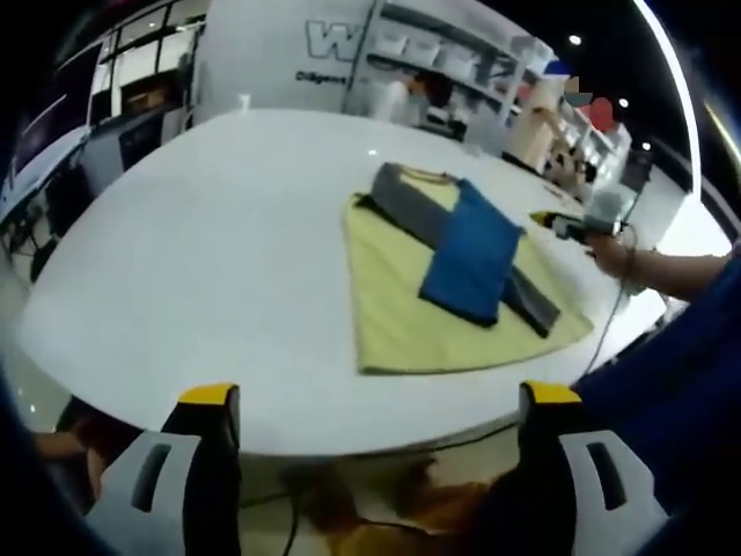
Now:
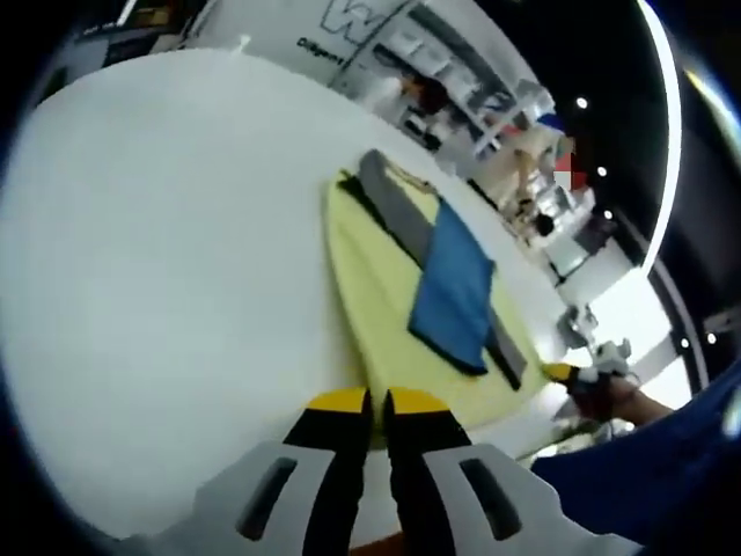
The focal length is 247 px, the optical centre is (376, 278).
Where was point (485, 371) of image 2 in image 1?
[500, 320]
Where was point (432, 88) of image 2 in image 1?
[435, 78]
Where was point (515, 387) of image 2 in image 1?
[542, 332]
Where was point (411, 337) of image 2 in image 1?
[423, 303]
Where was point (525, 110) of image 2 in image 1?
[529, 66]
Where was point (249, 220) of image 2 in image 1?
[294, 247]
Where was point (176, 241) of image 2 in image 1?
[250, 270]
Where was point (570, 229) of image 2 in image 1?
[616, 173]
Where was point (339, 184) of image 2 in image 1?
[356, 205]
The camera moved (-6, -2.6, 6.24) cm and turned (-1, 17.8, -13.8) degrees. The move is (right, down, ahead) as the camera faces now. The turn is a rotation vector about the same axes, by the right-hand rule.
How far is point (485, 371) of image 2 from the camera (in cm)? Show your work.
In image 1: (500, 320)
Lens distortion: too large to triangulate
Depth by eye: about 20.3 cm
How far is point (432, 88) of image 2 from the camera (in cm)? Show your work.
In image 1: (435, 78)
Lens distortion: too large to triangulate
Depth by eye: about 113.4 cm
